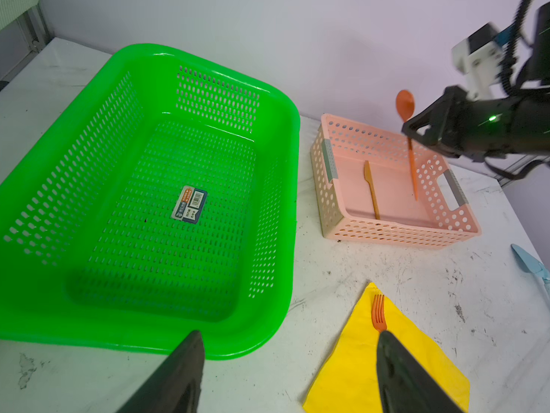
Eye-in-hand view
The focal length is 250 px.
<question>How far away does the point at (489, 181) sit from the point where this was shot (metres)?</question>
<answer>0.692</answer>
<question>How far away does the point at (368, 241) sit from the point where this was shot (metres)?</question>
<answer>0.430</answer>
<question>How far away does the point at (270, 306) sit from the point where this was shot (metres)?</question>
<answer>0.250</answer>
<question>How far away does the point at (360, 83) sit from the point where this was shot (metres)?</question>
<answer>0.537</answer>
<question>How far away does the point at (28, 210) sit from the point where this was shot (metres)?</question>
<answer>0.242</answer>
